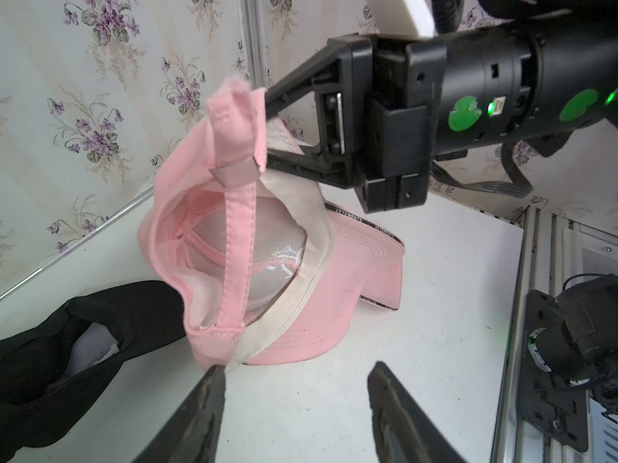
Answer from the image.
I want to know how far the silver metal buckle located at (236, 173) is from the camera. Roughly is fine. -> The camera is 11 centimeters from the silver metal buckle located at (236, 173).
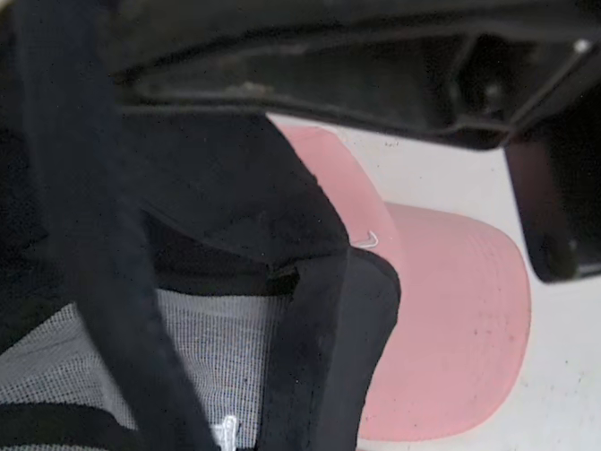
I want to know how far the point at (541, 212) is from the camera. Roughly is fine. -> The camera is 11 centimeters from the point at (541, 212).
